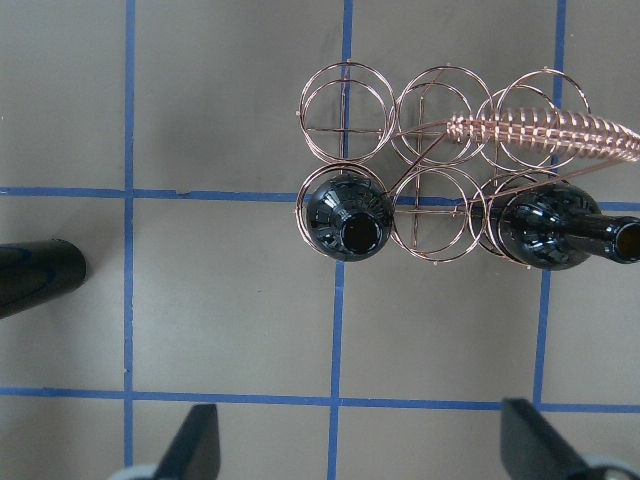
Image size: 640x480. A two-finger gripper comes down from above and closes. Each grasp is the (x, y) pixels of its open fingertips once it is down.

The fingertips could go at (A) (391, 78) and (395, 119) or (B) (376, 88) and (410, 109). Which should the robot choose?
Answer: B

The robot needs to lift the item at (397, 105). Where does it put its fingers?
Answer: [[370, 101], [408, 121]]

